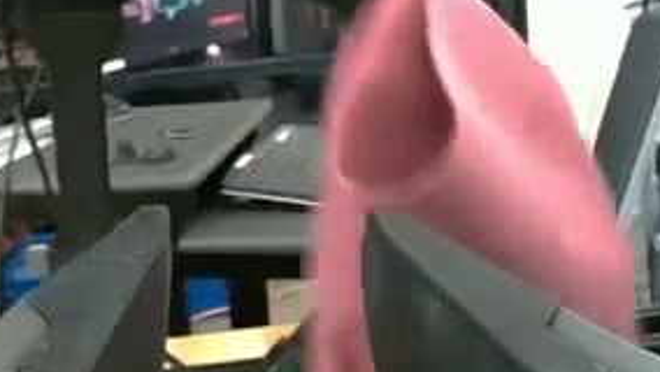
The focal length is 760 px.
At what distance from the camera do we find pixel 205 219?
3.403ft

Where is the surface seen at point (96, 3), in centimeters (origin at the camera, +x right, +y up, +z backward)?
(-15.9, 12.4, -48.8)

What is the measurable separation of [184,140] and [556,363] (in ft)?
3.96

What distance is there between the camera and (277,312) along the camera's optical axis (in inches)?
38.43

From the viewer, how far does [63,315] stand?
0.07 meters

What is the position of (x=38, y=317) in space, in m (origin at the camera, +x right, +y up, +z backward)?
(-0.028, -0.013, -0.070)

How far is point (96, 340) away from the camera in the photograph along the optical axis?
2.63 inches

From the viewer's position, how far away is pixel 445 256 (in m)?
0.10

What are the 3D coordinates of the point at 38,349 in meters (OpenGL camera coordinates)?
(-0.025, -0.014, -0.064)

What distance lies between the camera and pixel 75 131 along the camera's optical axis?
1.751ft

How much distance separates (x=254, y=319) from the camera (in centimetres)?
98.0

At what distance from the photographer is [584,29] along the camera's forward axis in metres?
3.02

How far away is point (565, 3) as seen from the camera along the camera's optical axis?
2.99m
